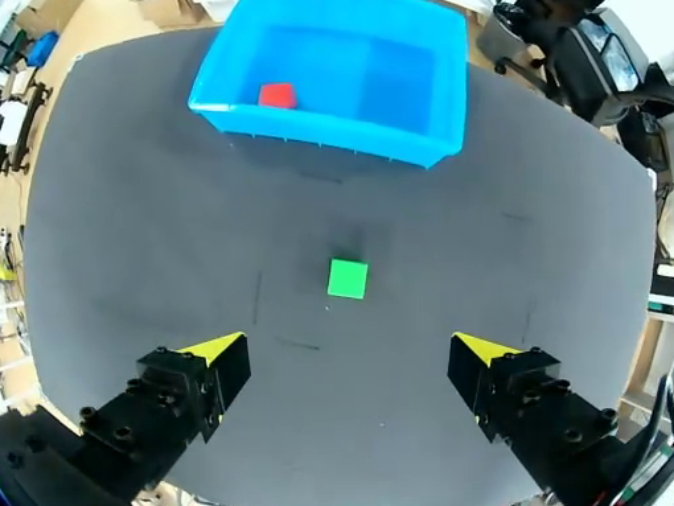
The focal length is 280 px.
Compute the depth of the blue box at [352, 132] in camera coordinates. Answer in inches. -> The depth is 8.1 in.
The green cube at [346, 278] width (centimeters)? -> Probably around 3.1 cm.
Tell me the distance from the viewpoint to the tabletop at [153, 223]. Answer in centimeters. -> I'd say 23.6 cm.
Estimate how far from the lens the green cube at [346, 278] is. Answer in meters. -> Depth: 0.226 m.
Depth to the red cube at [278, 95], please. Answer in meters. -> 0.221 m or so.
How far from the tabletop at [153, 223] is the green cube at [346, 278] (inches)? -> Approximately 8.3 in.
